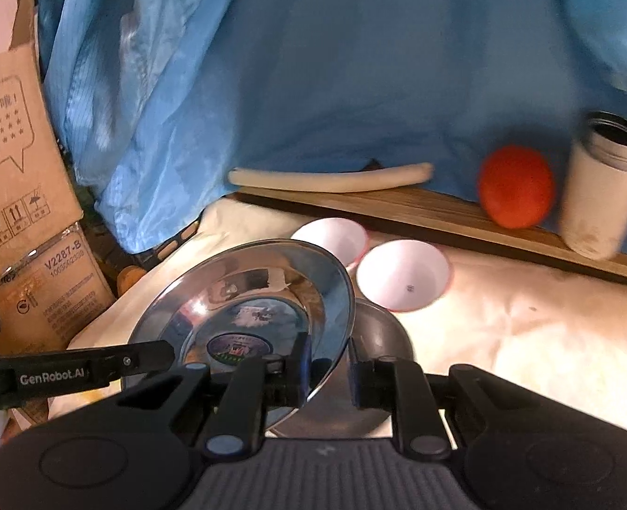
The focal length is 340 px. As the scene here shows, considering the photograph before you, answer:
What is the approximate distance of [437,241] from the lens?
1.173ft

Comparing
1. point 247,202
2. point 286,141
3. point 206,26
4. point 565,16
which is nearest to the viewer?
point 565,16

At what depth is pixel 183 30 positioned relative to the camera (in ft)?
0.745

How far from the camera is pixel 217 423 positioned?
0.204 feet

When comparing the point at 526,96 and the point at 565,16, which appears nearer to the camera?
the point at 565,16

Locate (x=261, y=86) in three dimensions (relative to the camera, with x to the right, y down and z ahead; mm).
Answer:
(-58, -187, 351)

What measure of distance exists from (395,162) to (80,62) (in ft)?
1.155

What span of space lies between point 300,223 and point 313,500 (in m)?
0.404

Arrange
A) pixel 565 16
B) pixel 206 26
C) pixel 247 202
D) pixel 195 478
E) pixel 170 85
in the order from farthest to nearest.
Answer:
pixel 247 202 > pixel 170 85 > pixel 206 26 > pixel 565 16 > pixel 195 478

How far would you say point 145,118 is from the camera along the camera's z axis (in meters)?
0.296

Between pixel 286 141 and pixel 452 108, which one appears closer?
pixel 452 108

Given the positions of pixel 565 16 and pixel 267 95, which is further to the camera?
pixel 267 95

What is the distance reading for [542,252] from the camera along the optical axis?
0.262 metres

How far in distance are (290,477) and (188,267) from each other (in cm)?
41.8

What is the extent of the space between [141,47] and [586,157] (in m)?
0.330

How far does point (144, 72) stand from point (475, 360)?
0.353 m

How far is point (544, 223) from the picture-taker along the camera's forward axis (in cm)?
26.4

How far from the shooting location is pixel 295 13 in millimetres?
292

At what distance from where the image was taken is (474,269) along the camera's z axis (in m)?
0.327

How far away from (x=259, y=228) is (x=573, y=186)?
1.206 ft

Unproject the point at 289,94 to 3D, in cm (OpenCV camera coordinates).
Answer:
(-2.8, -17.9, 36.1)

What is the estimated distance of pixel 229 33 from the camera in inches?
11.48

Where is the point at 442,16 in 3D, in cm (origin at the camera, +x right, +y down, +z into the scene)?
(10.7, -20.2, 22.9)
